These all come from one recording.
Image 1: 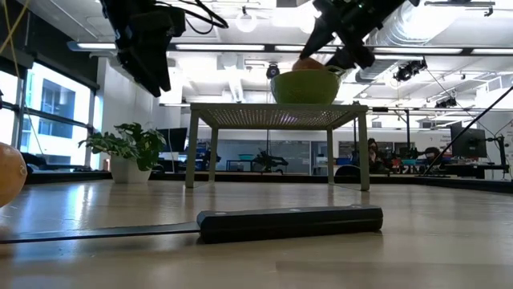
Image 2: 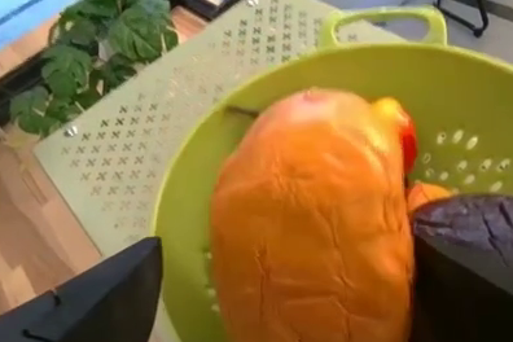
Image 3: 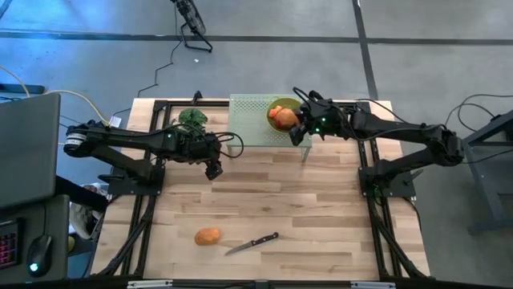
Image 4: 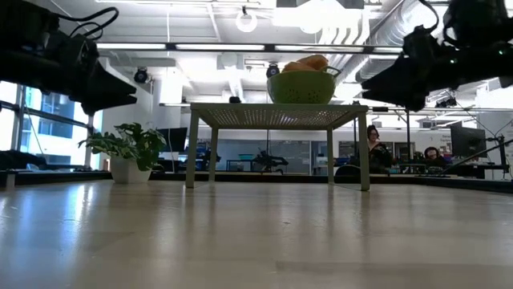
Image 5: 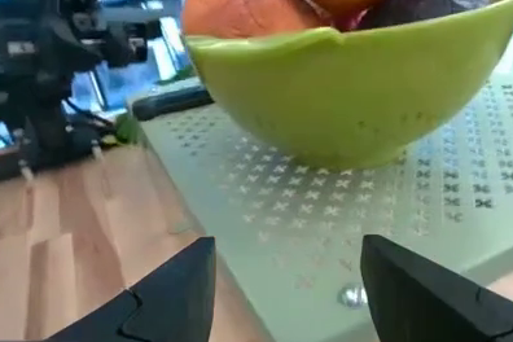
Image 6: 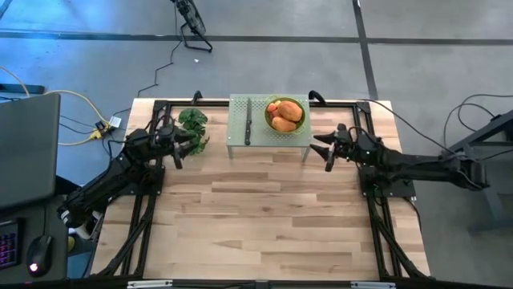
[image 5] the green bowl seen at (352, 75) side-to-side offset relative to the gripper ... Right 2.1 centimetres
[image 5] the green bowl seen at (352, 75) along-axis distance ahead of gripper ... 4.2 centimetres
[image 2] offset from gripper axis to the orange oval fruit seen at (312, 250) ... Right 0.2 centimetres / up 0.9 centimetres
